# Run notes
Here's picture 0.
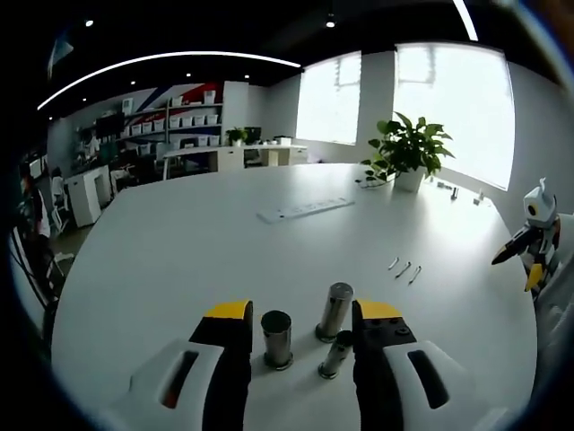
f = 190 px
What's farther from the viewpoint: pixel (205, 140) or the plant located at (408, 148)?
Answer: pixel (205, 140)
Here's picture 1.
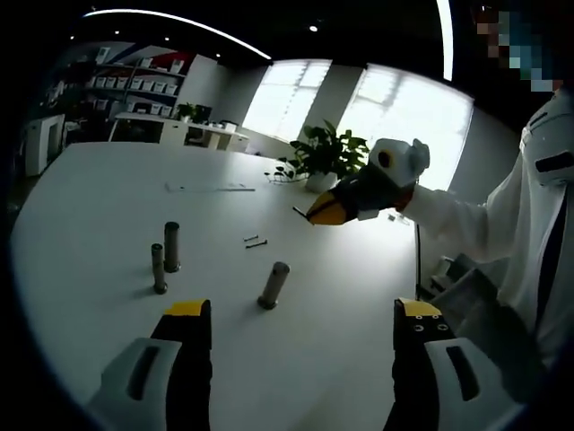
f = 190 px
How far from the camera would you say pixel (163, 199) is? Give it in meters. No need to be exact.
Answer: around 0.3 metres
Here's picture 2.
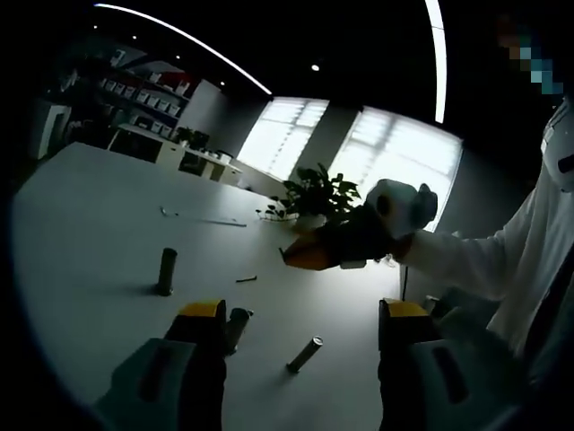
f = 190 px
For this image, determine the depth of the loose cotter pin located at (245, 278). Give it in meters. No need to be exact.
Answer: around 0.3 metres
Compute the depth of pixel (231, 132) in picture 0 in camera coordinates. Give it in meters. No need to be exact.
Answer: around 2.8 metres
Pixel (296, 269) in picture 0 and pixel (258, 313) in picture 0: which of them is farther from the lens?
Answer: pixel (296, 269) in picture 0
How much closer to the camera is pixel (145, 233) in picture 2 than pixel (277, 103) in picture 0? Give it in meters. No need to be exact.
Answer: 4.2 metres
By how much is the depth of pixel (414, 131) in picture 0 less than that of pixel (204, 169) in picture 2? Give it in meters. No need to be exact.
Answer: 2.6 metres
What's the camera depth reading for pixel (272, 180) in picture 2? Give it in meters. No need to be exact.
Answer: around 3.4 metres
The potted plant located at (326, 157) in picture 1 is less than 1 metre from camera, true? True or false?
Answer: true
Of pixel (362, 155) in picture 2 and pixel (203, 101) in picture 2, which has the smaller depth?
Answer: pixel (362, 155) in picture 2
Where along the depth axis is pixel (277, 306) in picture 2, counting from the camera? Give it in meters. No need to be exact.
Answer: around 0.3 metres
